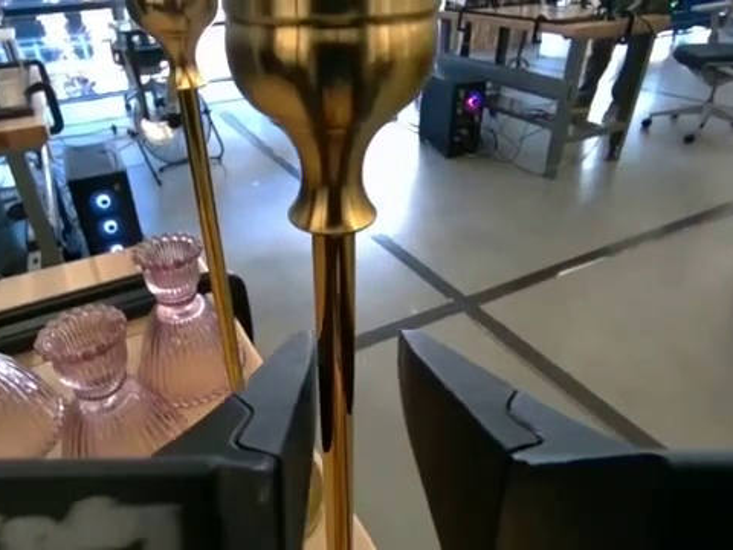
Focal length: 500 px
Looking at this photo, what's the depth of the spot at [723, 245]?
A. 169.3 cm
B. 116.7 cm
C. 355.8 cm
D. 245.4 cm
D
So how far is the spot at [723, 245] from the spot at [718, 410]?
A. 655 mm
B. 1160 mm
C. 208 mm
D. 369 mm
B
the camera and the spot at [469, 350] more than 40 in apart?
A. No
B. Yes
B
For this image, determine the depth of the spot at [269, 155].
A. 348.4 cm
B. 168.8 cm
A
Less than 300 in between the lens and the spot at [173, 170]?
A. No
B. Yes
B
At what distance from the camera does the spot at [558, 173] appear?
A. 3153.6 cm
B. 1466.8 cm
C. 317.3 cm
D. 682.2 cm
C
